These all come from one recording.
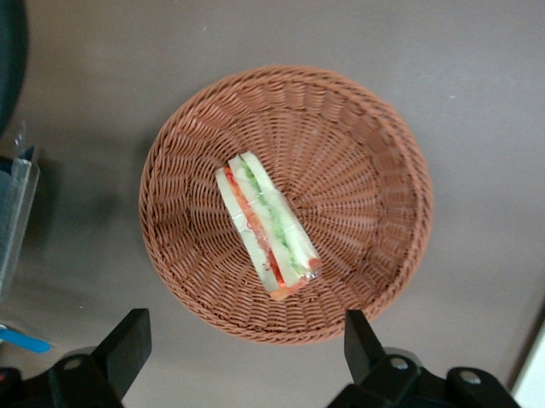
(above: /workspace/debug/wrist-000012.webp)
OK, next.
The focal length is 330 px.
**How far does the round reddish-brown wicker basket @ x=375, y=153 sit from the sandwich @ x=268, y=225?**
14cm.

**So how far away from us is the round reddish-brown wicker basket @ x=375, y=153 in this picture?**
34cm.

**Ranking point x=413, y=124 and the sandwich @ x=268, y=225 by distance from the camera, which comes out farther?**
Point x=413, y=124.

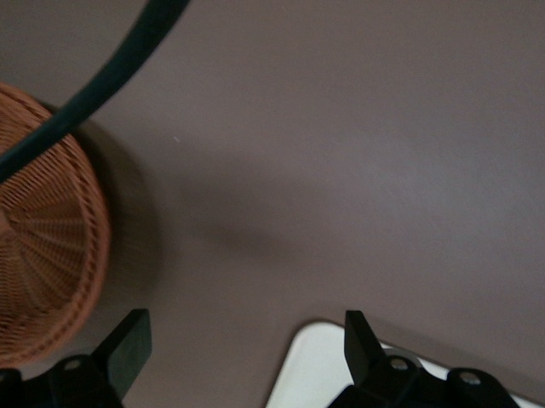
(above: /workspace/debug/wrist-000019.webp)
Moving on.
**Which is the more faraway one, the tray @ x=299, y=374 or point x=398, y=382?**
The tray @ x=299, y=374.

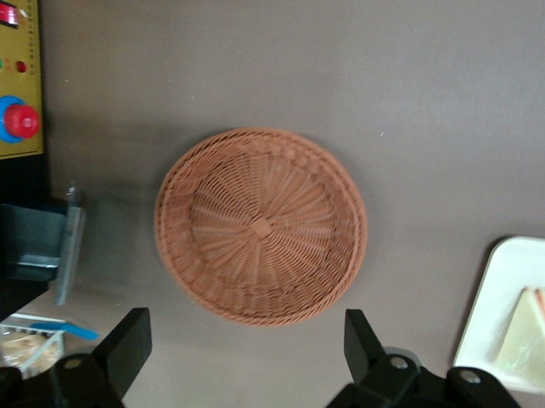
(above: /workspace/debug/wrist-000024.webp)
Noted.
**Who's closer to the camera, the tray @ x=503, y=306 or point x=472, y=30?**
Point x=472, y=30.

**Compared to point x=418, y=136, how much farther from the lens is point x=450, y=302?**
7cm.

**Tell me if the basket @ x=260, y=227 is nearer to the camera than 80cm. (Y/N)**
Y.

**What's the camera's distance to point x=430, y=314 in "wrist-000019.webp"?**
33cm.

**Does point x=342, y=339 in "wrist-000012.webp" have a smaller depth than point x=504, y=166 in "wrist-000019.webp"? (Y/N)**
N.

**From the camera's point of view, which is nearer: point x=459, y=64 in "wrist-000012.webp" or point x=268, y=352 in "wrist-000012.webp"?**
Point x=459, y=64 in "wrist-000012.webp".

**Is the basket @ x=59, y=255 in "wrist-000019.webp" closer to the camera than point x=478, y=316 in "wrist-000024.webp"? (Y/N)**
Y.

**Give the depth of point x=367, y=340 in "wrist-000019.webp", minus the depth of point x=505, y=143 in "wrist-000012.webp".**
-24cm.

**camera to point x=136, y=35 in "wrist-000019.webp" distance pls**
16cm.

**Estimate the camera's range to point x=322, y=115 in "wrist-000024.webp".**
45cm.

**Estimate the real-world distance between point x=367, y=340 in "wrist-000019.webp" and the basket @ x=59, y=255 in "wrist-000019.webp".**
36cm.

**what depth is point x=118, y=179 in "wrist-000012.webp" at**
39cm.

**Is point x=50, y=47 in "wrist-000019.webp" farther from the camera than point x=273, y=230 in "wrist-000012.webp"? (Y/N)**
Y.

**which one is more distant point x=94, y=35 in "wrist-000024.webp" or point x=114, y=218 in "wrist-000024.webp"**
Point x=114, y=218 in "wrist-000024.webp".

